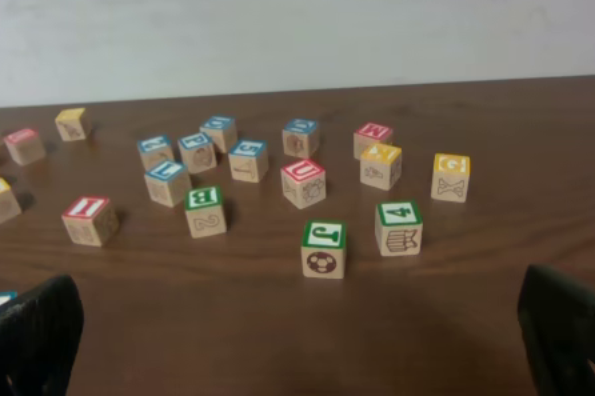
How much reach is still needed along the approach axis to get level with the yellow block located at (382, 154)? Answer in centimeters. Round it. Use a full sentence. To be level with the yellow block located at (382, 154), the gripper must still advance 30 centimeters.
Exercise: find the lateral displacement from the fingertips to the yellow block located at (382, 154). Answer in centimeters. Round it. Use a full sentence. Measured left/right from the fingertips, the yellow block located at (382, 154) sits 8 centimeters right.
Side offset from my fingertips to the yellow-faced cube located at (450, 183)? Answer in centimeters. Round it. Use a full sentence. The sideways correction needed to align the end effector with the yellow-faced cube located at (450, 183) is 14 centimeters right.
